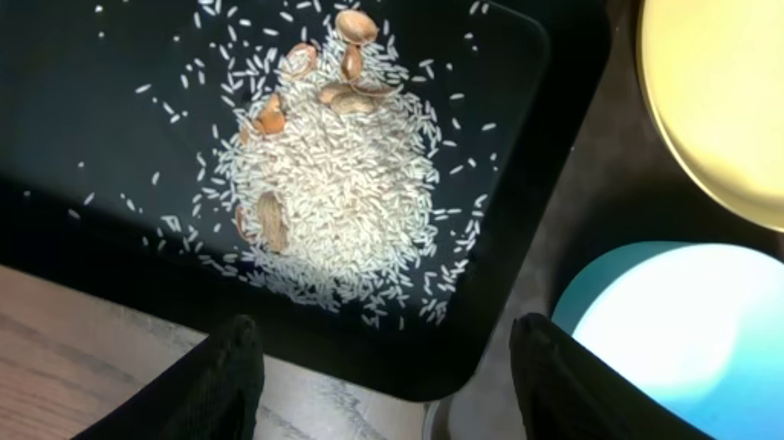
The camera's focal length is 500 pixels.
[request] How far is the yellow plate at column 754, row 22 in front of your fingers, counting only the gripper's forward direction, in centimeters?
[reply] 17.0 cm
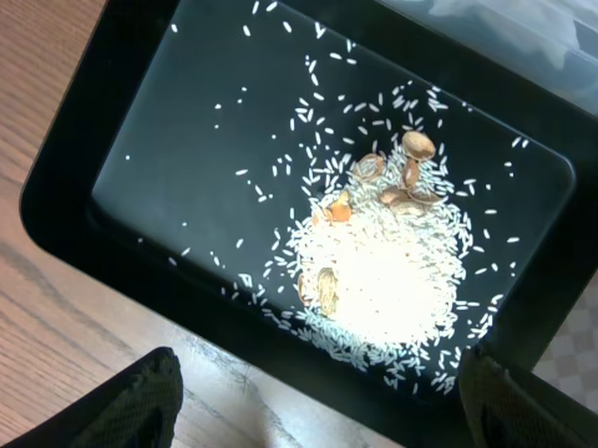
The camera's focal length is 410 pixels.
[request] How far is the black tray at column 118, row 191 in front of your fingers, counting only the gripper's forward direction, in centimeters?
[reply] 15.8 cm
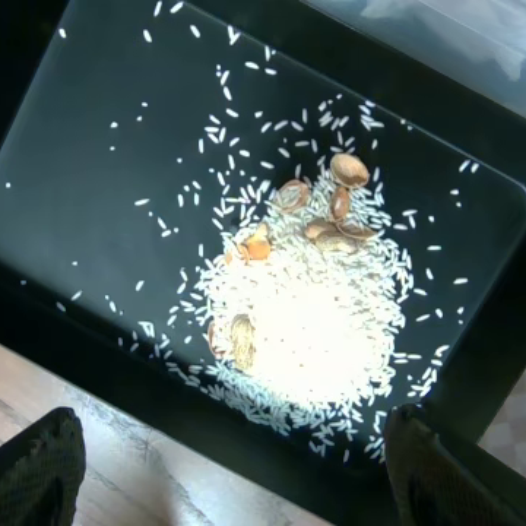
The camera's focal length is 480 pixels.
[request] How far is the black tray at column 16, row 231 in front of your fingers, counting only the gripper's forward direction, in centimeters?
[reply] 15.6 cm
